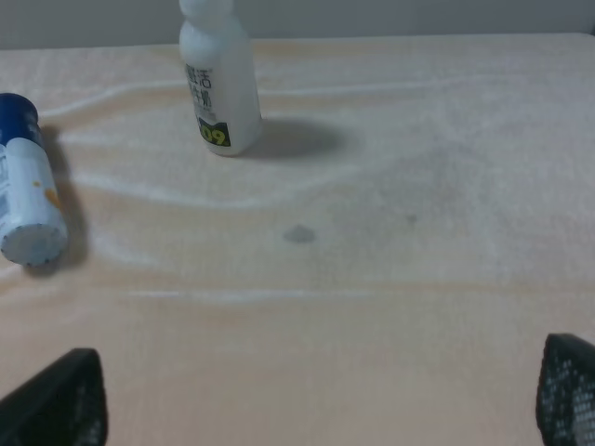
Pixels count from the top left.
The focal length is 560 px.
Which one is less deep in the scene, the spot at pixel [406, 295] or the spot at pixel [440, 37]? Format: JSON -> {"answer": "spot at pixel [406, 295]"}
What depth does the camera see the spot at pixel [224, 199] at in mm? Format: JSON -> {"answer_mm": 491}
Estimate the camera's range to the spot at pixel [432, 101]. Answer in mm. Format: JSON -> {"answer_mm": 565}
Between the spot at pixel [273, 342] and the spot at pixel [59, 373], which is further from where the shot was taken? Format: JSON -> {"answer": "spot at pixel [273, 342]"}
